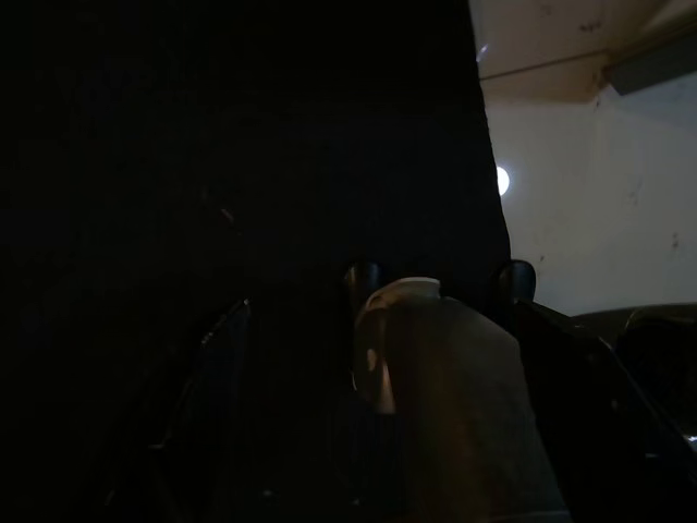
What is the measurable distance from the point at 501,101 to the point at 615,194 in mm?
232

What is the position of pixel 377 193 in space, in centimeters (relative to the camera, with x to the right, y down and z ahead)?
(4.1, -10.0, 63.2)

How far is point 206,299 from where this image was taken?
0.636 meters

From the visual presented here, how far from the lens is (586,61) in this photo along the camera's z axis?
0.634m

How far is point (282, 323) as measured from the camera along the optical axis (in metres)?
0.649

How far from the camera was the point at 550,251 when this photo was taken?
0.668 metres

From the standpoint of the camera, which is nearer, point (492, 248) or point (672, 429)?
point (672, 429)

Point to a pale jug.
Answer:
[436,404]

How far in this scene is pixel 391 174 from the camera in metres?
0.630

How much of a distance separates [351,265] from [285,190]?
14.4 cm

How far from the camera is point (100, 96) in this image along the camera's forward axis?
1.923ft

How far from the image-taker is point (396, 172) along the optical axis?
2.068ft

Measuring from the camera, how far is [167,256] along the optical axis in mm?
625

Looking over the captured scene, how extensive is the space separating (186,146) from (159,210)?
0.099 metres

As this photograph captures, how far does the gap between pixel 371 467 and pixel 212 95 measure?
614 mm

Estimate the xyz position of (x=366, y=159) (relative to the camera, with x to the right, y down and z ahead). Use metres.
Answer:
(0.025, -0.147, 0.623)

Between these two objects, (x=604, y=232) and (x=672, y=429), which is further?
(x=604, y=232)
